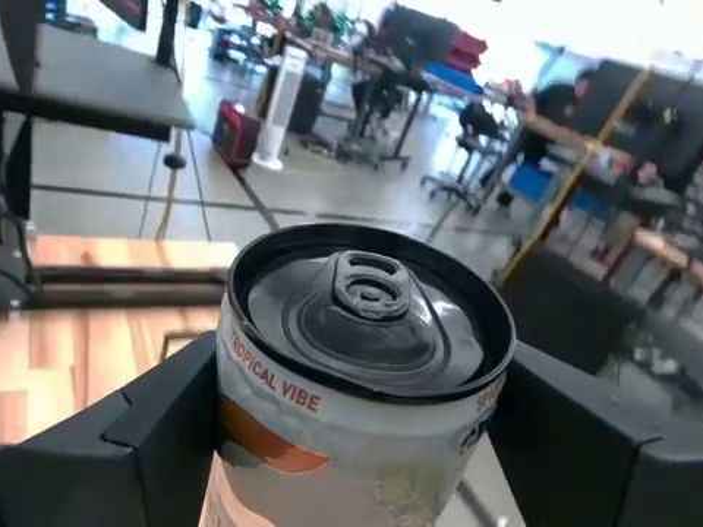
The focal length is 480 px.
I'd like the distance from the camera to the point at column 381, row 177. (in metres)
4.63 m
Depth of the orange label at column 270, row 441 from the viewer? (in metres)
0.08 m
Is the point at column 475, row 340 more distant from the camera than 0.06 m? Yes or no?
yes
Measured from the camera, is the point at column 128, row 176 farther than the point at column 548, row 154? Yes or no?
no
So how much further back is the point at column 620, row 155 than the point at column 136, row 434, then? (in metres)
2.48 m
